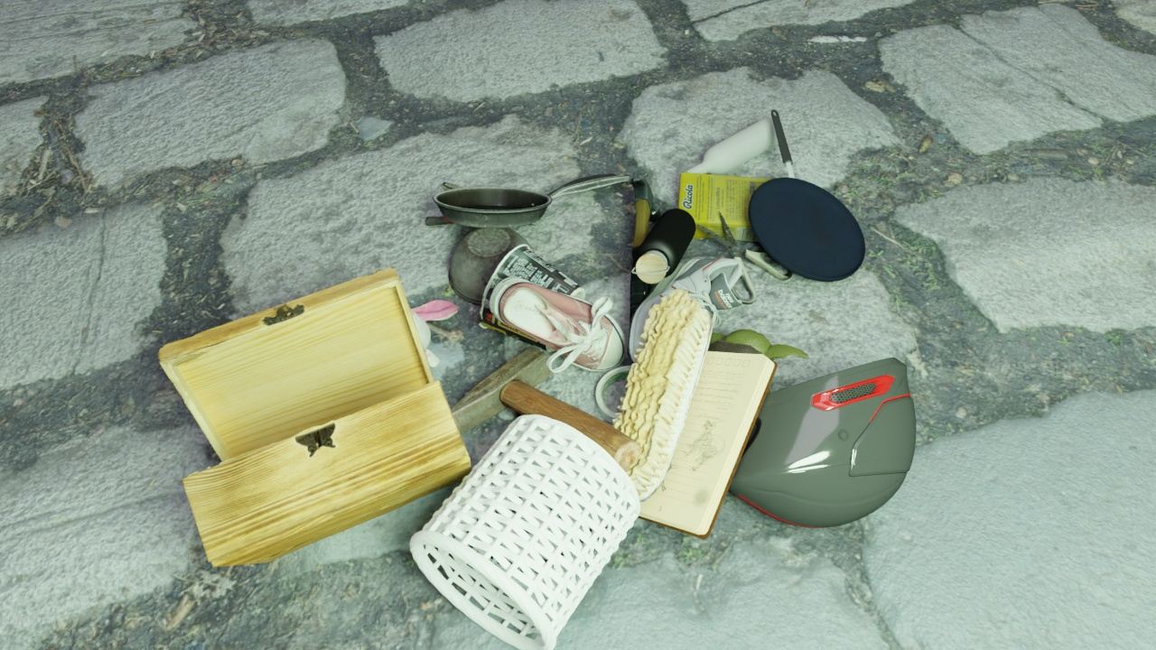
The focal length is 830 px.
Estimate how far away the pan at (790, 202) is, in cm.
132.9
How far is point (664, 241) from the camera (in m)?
1.179
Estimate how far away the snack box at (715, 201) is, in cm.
135.3
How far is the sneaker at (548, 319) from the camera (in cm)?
108.8
